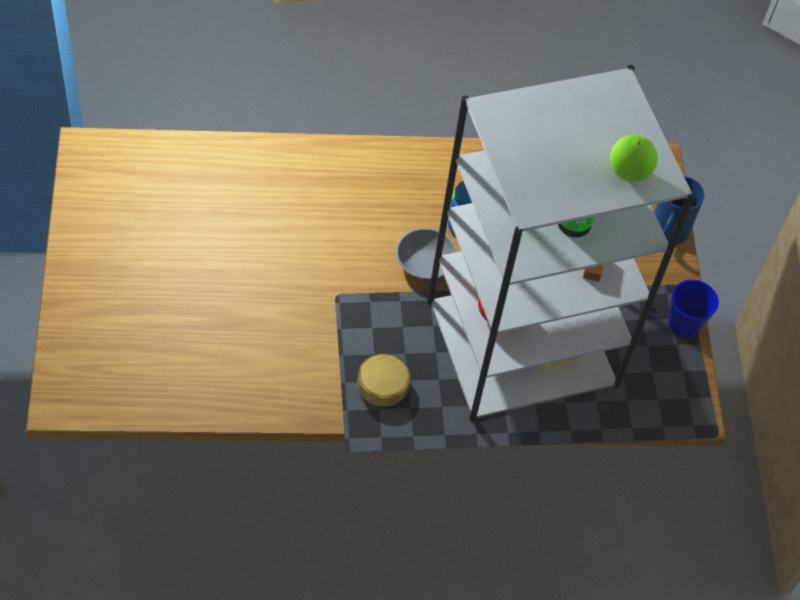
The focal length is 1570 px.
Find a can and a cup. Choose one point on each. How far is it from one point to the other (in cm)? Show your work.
Can: pixel (383, 380), depth: about 255.4 cm
Cup: pixel (691, 307), depth: about 270.1 cm
Gap in the image plane: about 54.3 cm
Depth gap = 270.1 - 255.4 = 14.7 cm
Straight-line distance = sqrt(gap in the image plane^2 + depth gap^2) = sqrt(54.3^2 + 14.7^2) = 56.3 cm
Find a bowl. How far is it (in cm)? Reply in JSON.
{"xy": [421, 252], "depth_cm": 273.3}
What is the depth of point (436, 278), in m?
2.613
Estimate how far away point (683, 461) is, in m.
3.297
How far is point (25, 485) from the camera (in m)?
3.154
